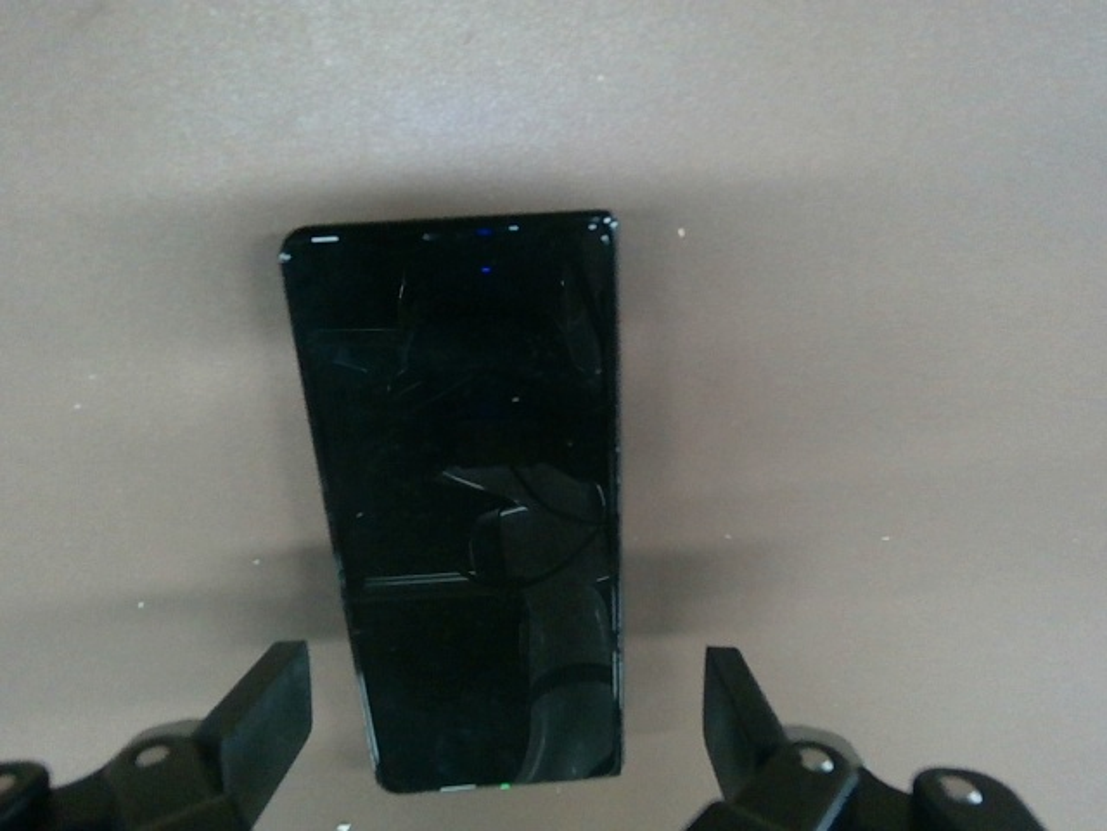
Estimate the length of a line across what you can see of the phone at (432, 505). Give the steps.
True size ≈ 7.0 cm
Edges: (325, 511), (617, 495)
Size in the image = √((617 − 325)² + (511 − 495)²) = 292 px
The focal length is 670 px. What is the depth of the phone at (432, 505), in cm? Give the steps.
Depth = focal length × true size ÷ size in the image = 670 × 7.0 ÷ 292 = 16.1 cm
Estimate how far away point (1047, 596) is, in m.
0.197
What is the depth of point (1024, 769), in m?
0.223
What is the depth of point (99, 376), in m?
0.151
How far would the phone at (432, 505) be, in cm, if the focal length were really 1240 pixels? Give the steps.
Depth = focal length × true size ÷ size in the image = 1240 × 7.0 ÷ 292 = 29.7 cm
